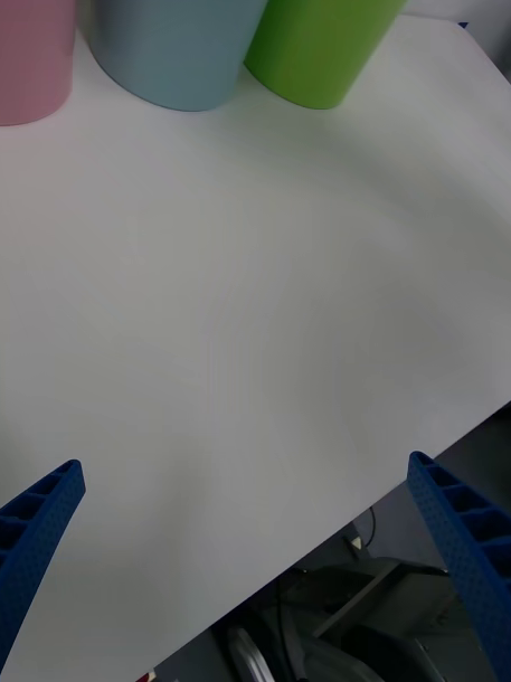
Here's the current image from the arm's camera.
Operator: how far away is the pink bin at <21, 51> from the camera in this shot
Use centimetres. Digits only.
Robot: 30.5
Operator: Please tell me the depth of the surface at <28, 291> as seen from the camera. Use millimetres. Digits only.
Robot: 300
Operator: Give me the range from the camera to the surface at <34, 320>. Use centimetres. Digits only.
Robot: 29.3
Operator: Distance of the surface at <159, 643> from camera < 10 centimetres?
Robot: No
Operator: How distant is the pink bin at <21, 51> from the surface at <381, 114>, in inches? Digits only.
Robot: 17.7
